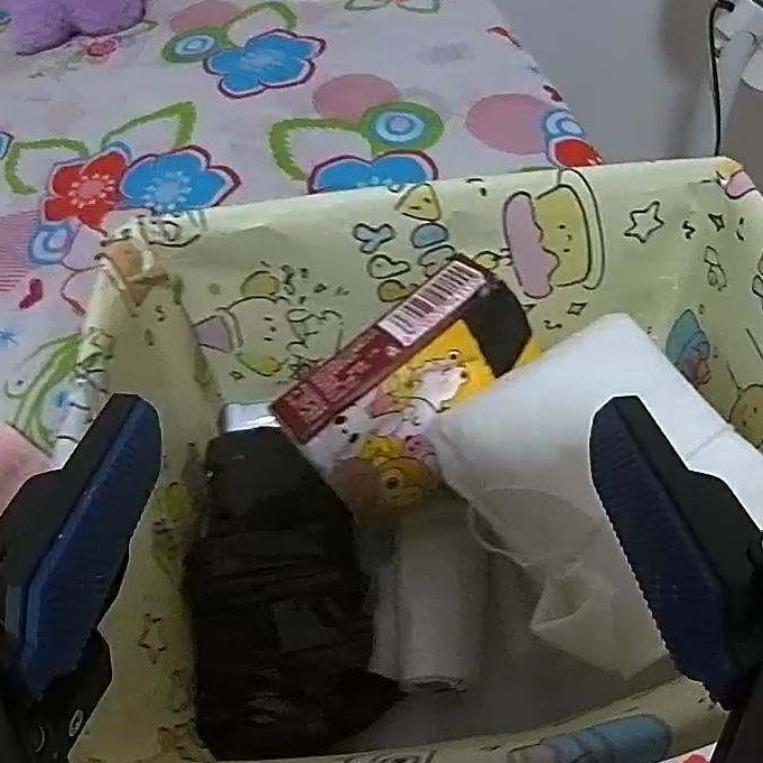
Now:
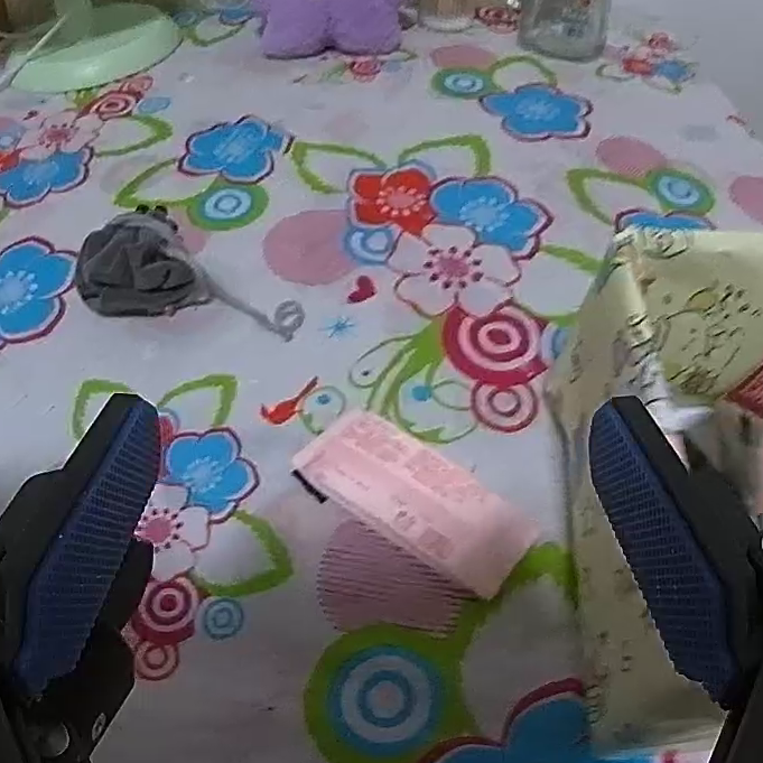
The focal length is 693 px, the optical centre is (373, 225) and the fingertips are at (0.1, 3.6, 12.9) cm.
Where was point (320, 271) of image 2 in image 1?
[2, 279]
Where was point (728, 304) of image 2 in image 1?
[297, 285]
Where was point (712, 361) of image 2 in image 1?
[313, 349]
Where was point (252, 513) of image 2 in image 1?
out of view
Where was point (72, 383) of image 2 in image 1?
out of view
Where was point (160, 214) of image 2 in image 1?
out of view
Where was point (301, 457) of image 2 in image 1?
out of view
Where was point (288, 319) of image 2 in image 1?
out of view
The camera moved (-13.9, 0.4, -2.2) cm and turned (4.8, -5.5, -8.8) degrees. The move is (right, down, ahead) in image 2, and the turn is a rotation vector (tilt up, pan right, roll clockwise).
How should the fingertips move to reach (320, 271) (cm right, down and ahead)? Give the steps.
Same point in image 1: (2, 279)
Lens distortion: too large to triangulate
Depth by eye ≈ 36.1 cm
Right of the camera = (x − centre x) × depth ÷ focal length = (320 − 373) × 36.1 ÷ 693 = -2.8 cm
Down from the camera = (y − centre y) × depth ÷ focal length = (271 − 225) × 36.1 ÷ 693 = 2.4 cm
Offset = (right, down, depth) − fingertips = (-2.8, 2.4, 36.1) − (0.1, 3.6, 12.9) = (-2.9, -1.2, 23.2) cm
Between the fingers? no
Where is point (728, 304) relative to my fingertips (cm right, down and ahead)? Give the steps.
Same point in image 1: (297, 285)
Lens distortion: too large to triangulate
Depth by eye ≈ 23.1 cm
Right of the camera ≈ 13.1 cm
Down from the camera ≈ 2.9 cm
Offset = (right, down, depth) − fingertips = (13.1, 2.9, 23.1) − (0.1, 3.6, 12.9) = (13.0, -0.7, 10.2) cm
Between the fingers? no
